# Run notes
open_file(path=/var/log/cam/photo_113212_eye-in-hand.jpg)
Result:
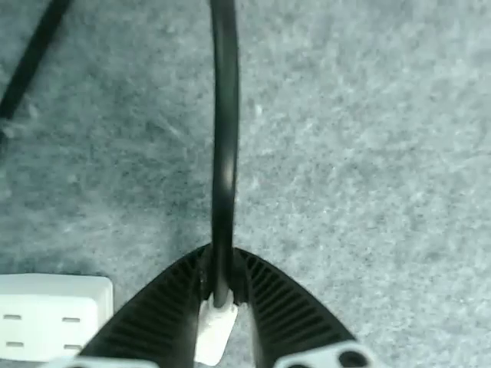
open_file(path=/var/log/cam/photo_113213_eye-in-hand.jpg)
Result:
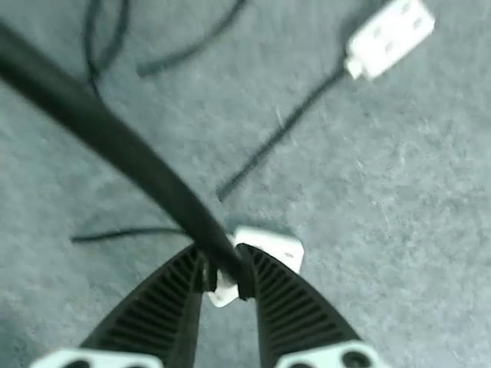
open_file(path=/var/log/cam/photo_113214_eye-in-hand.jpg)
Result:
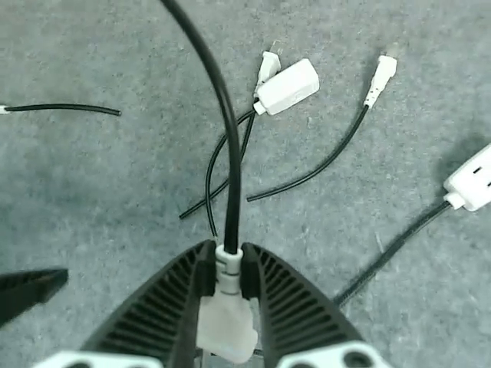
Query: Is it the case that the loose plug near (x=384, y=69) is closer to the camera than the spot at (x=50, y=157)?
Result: Yes.
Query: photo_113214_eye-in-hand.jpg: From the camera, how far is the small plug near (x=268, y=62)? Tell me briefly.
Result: The depth at the small plug near (x=268, y=62) is 29.3cm.
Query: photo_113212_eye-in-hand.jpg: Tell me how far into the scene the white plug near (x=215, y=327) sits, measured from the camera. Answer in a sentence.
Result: The camera sees the white plug near (x=215, y=327) at a depth of 12.2cm.
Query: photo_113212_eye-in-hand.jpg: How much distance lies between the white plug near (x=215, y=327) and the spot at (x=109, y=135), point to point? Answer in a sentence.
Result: Measured in 3D, the distance from the white plug near (x=215, y=327) to the spot at (x=109, y=135) is 8.1cm.
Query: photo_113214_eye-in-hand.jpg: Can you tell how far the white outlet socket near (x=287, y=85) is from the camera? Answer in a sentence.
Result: The distance between the camera and the white outlet socket near (x=287, y=85) comes out to 27.3cm.
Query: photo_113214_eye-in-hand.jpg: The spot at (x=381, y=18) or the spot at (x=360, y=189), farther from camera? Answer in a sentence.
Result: In terms of distance to the camera, between the spot at (x=381, y=18) and the spot at (x=360, y=189) the larger belongs to the spot at (x=381, y=18).
